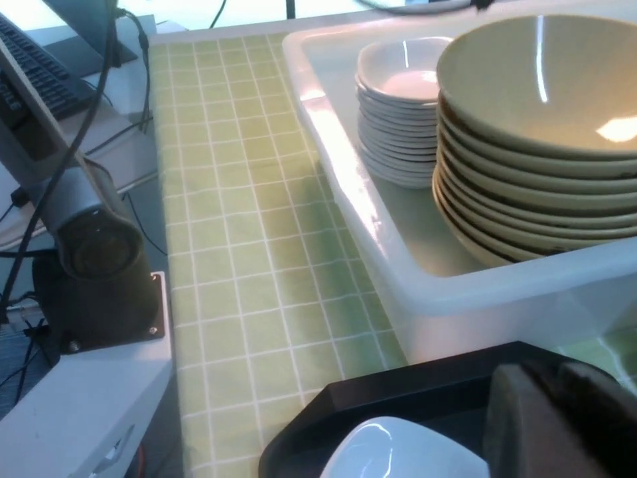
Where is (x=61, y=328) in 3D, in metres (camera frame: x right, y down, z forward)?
(-0.205, 0.071, 0.477)

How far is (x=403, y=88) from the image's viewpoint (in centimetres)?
56.6

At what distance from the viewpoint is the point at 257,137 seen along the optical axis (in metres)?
0.69

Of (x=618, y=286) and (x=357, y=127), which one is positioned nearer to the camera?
(x=618, y=286)

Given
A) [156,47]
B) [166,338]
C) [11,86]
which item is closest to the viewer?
[11,86]

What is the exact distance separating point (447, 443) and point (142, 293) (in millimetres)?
258

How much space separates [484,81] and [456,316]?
0.20 metres

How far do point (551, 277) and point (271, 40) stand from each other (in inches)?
23.04

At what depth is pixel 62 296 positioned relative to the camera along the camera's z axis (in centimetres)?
45.4

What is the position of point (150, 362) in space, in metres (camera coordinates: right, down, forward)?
(-0.137, 0.100, 0.486)

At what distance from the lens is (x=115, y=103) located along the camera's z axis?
88.2cm

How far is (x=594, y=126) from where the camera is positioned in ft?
1.58

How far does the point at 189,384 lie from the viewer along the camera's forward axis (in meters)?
0.47

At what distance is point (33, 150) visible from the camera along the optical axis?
389mm

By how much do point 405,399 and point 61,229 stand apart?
0.857ft

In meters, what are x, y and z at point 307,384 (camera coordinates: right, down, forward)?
(-0.008, 0.112, 0.464)

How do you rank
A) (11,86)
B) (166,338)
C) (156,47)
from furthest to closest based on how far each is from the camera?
(156,47) > (166,338) > (11,86)

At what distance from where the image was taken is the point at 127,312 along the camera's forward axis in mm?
478

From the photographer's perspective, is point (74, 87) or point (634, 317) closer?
point (634, 317)

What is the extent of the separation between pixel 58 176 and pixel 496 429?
355mm

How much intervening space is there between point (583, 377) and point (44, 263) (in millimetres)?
419

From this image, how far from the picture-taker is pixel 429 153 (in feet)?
1.85

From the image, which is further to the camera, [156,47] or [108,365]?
[156,47]
